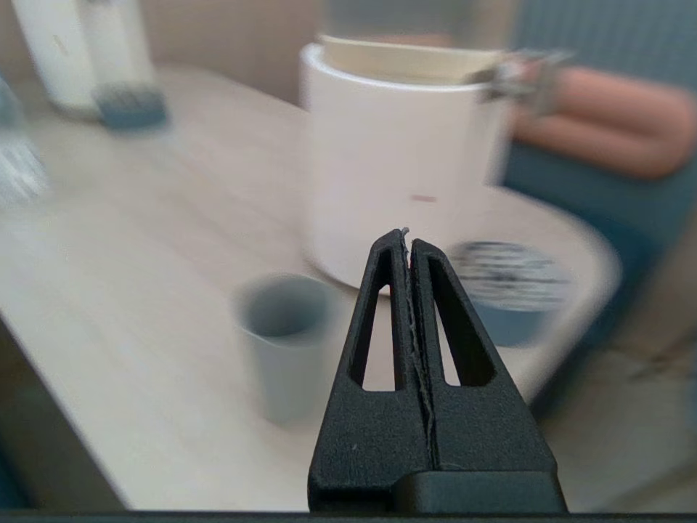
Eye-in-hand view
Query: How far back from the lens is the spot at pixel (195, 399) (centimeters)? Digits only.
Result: 43.2
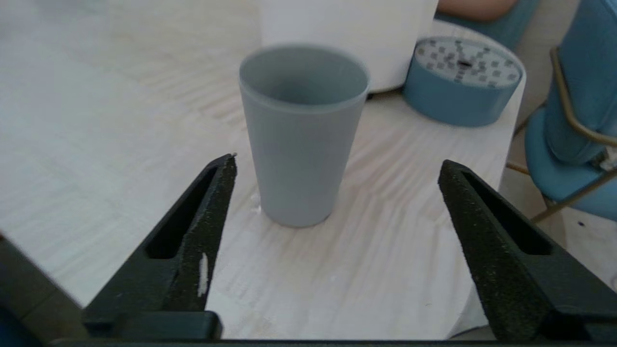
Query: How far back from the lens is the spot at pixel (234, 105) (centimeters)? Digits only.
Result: 36.8
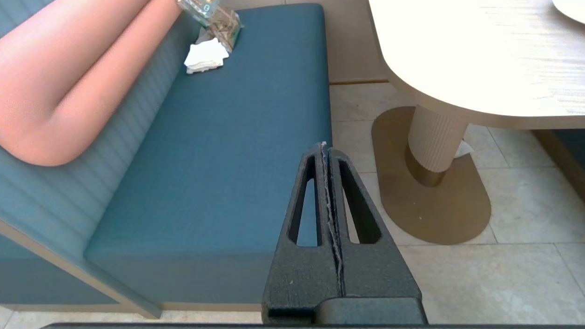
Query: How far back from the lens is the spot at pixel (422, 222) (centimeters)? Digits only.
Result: 108.0
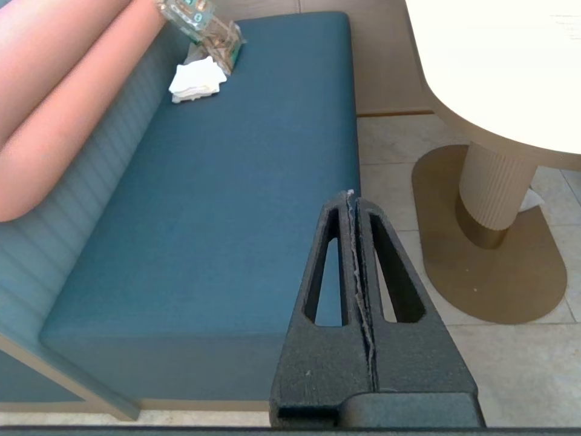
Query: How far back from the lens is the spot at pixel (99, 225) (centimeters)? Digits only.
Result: 74.8
